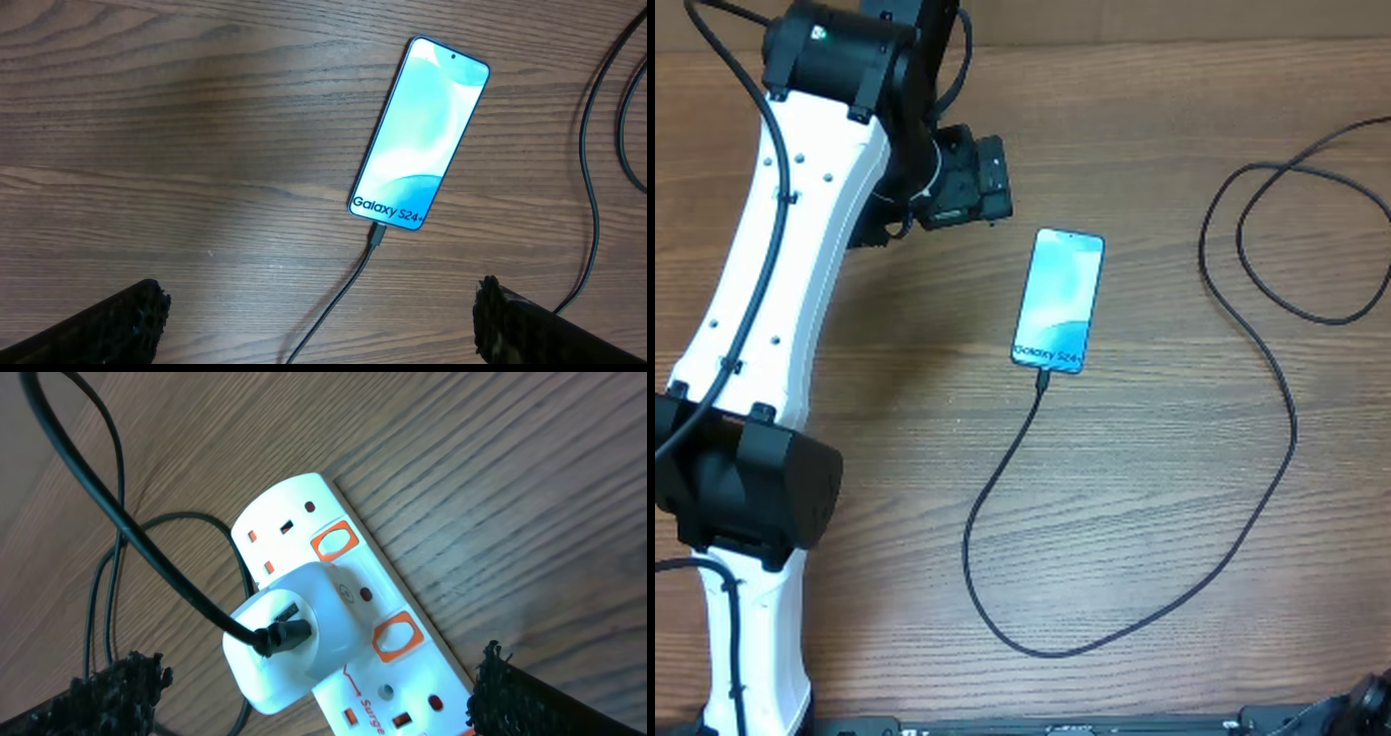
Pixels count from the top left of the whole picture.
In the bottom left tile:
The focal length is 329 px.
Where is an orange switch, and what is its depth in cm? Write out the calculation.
Position in the image: (396, 637)
Edge pixels: (376, 650), (414, 623)
Apparent size = √((414 - 376)² + (650 - 623)²) = 47 px
Real size ≈ 2.1 cm
Depth = focal length × real size / apparent size = 329 × 2.1 / 47 = 14.7 cm
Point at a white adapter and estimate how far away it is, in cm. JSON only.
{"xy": [338, 629], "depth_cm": 12.8}
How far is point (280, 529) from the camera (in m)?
0.183
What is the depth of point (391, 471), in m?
0.182
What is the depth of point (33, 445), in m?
0.362
